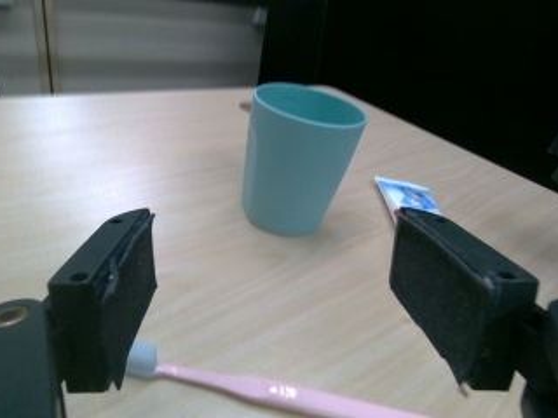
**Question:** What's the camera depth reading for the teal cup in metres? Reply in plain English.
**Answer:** The camera's distance to the teal cup comes out to 0.246 m.

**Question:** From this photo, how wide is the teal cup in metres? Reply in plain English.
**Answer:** A gripper closing on the teal cup needs an opening of about 0.074 m.

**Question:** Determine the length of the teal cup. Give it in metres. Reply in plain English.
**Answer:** The true length of the teal cup, not its pixel size, is 0.124 m.

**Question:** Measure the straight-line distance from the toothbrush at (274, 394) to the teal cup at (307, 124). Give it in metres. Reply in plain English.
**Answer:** The real-world distance between the toothbrush at (274, 394) and the teal cup at (307, 124) is approximately 0.161 m.

